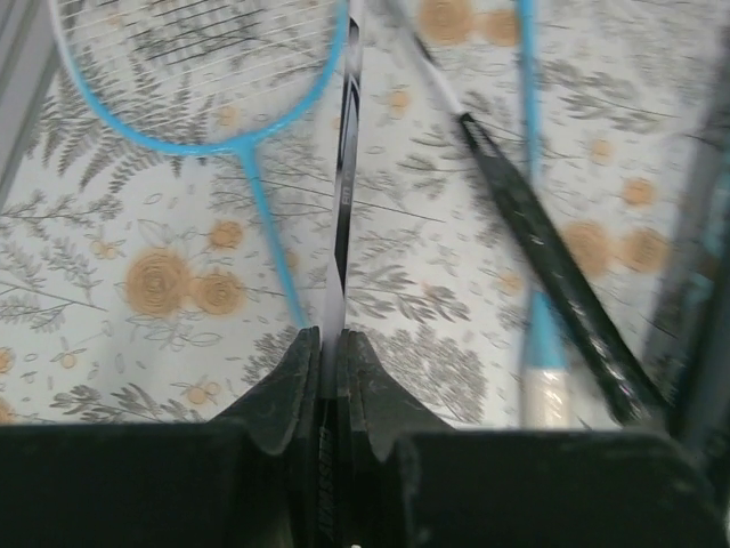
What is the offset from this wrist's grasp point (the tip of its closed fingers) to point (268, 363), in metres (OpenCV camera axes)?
(-0.054, 0.038, 0.167)

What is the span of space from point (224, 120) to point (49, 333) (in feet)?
0.602

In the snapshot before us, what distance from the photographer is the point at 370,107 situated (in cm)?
33.1

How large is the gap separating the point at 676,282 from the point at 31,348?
1.404ft

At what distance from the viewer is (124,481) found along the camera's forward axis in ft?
0.100

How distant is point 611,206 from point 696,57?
0.119 meters

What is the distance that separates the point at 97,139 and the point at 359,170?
0.589 ft

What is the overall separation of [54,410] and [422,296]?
25.3cm

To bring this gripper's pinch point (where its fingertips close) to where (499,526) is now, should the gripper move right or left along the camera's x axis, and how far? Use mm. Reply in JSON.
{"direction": "right", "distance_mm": 17}

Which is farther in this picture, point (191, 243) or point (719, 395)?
point (191, 243)

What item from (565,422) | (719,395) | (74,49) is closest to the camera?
(719,395)

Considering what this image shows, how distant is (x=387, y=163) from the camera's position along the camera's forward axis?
1.077ft

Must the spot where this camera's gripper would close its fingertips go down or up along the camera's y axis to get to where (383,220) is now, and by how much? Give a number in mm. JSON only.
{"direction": "up", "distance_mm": 55}

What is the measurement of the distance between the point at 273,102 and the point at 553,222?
0.203 meters

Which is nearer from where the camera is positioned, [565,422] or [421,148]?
[565,422]

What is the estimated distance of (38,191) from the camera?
321mm

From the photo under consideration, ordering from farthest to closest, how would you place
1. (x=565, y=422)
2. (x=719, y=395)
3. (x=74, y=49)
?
(x=74, y=49), (x=565, y=422), (x=719, y=395)

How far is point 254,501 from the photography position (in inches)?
1.67

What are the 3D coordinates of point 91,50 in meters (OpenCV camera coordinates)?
(-0.188, -0.153, 0.328)

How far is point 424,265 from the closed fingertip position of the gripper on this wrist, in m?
0.183

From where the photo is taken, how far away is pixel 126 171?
12.71 inches

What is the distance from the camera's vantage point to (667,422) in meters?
0.283

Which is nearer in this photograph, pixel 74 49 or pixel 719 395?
pixel 719 395

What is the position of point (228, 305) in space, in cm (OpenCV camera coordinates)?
(-9.0, 2.1, 31.8)

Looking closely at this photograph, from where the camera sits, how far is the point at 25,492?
30mm

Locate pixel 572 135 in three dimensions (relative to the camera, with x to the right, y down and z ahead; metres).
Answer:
(0.138, -0.093, 0.334)

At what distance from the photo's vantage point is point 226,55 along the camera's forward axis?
0.331 metres
